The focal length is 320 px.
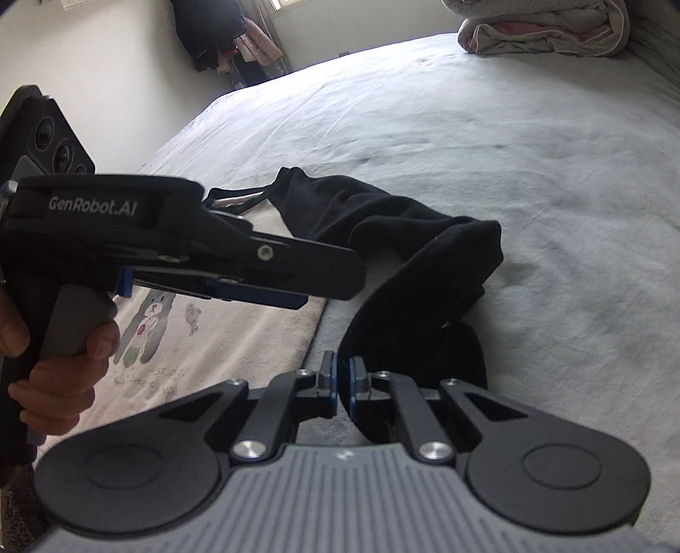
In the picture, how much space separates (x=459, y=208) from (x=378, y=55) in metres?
1.02

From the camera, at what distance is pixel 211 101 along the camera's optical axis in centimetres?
219.1

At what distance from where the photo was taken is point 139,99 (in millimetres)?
1632

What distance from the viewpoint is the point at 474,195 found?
0.869 ft

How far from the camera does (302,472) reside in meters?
0.05

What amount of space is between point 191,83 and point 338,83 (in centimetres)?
202.7

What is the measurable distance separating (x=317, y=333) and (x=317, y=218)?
136 mm

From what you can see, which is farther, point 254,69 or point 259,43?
point 254,69

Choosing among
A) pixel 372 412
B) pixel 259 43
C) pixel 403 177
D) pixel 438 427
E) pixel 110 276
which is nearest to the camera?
pixel 438 427

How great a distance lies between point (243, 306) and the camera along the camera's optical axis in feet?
0.89

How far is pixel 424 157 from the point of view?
0.34 m

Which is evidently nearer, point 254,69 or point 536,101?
point 536,101

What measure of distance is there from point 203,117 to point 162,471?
174.5 cm

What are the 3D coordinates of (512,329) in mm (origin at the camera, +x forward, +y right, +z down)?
(175, 106, 29)

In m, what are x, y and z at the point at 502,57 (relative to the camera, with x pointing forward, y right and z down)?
(0.535, 0.377, -0.532)

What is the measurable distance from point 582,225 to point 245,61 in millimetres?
2670

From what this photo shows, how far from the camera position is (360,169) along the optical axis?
373 mm

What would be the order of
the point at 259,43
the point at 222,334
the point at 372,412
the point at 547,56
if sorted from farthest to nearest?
the point at 259,43 → the point at 547,56 → the point at 222,334 → the point at 372,412

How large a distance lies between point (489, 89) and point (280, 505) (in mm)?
582

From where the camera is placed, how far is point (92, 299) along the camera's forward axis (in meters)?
0.11

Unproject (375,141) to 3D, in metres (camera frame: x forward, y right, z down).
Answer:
(0.408, 0.046, -0.195)

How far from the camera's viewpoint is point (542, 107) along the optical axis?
326mm

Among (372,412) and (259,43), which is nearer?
(372,412)
